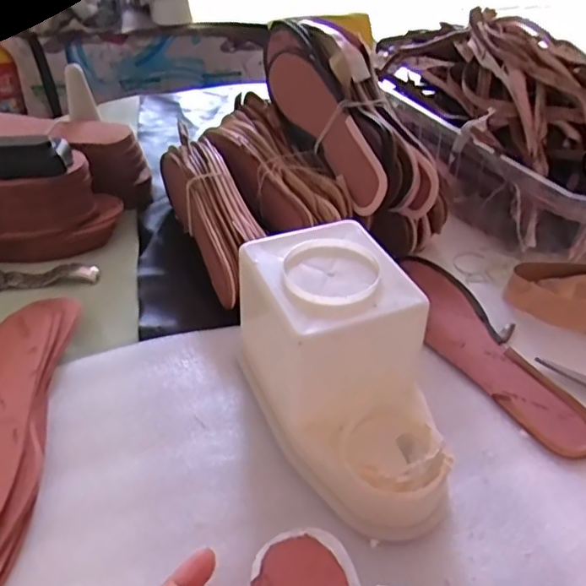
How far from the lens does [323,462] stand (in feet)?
1.237

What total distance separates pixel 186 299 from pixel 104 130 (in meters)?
0.222

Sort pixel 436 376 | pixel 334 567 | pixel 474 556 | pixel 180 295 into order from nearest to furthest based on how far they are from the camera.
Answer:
1. pixel 334 567
2. pixel 474 556
3. pixel 436 376
4. pixel 180 295

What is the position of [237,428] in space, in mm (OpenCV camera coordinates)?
(-41, 100, 429)

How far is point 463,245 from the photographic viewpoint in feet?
2.057

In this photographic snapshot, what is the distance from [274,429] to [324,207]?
0.225 meters

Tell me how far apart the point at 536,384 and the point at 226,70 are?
0.894 m

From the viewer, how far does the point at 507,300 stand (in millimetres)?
542

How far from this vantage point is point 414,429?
389mm

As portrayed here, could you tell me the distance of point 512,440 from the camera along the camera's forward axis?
425mm

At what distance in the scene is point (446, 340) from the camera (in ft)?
1.643

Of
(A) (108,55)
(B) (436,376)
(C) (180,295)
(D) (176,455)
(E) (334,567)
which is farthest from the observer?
(A) (108,55)

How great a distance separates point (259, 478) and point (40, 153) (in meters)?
0.380

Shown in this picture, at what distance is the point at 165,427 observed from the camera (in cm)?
42.8

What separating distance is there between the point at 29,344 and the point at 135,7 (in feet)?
2.883

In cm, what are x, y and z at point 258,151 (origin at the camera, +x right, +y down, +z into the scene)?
(-3.6, -15.0, 61.7)

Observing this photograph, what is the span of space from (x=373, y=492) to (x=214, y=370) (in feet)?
0.572

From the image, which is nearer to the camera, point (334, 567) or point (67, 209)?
point (334, 567)

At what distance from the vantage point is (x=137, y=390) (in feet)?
1.501

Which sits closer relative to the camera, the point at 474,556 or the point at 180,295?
the point at 474,556

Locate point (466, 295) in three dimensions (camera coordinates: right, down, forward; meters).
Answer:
(0.162, 0.002, 0.544)

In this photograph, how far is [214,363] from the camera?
0.478 meters
